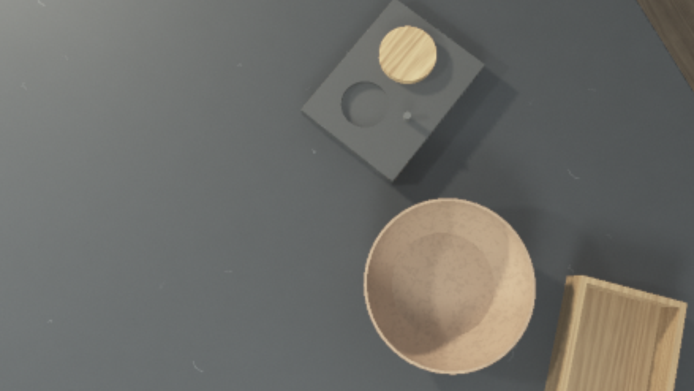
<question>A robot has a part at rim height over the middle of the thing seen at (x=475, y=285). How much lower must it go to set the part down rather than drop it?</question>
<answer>around 1.2 inches</answer>
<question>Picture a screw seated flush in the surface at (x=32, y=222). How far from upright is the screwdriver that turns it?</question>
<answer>around 0°</answer>
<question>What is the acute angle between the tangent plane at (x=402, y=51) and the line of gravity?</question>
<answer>around 90°</answer>
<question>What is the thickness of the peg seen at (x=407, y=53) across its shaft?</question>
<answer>around 1.4 inches</answer>
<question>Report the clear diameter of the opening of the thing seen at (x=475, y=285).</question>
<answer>around 3.7 inches</answer>
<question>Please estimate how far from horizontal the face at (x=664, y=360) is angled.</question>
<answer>around 88°</answer>
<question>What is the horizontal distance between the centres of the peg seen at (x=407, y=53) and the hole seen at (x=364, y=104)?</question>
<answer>around 1.6 inches</answer>
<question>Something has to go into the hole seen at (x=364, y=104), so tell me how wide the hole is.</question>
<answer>around 1.2 inches</answer>
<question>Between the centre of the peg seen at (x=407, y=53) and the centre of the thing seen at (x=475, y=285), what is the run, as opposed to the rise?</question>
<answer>around 5.7 inches</answer>
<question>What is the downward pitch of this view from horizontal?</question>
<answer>around 82°</answer>
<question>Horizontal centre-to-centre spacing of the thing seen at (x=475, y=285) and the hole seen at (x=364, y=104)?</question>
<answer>around 4.8 inches</answer>
